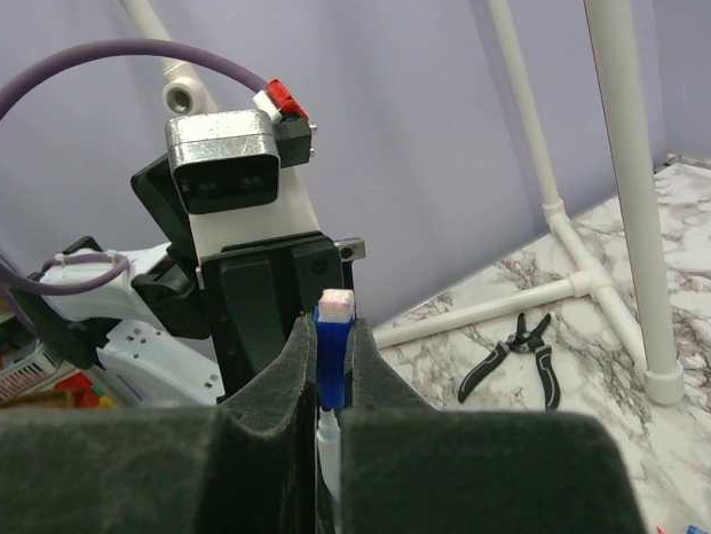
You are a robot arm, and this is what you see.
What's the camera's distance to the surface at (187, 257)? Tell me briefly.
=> About 30cm.
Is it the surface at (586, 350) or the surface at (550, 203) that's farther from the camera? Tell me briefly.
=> The surface at (550, 203) is deeper.
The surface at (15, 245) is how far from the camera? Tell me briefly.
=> Roughly 60cm.
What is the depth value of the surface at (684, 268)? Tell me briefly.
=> Looks like 58cm.
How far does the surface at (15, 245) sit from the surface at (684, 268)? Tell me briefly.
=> 89cm
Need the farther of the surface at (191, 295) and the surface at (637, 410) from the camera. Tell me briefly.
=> The more distant is the surface at (637, 410).
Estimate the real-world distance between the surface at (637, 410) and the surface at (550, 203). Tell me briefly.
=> ~38cm
